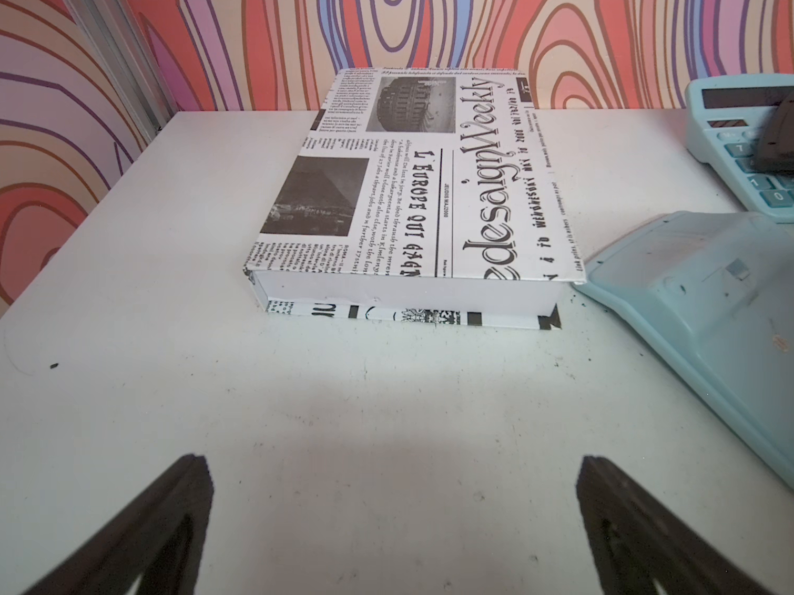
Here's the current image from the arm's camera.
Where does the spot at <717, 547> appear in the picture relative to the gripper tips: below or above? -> Below
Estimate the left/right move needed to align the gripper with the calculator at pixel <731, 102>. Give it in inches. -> 11.3 in right
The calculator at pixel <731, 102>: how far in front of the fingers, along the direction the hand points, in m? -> Approx. 0.288 m
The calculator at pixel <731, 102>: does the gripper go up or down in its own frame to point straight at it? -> Up
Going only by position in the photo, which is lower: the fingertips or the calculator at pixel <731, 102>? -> The fingertips
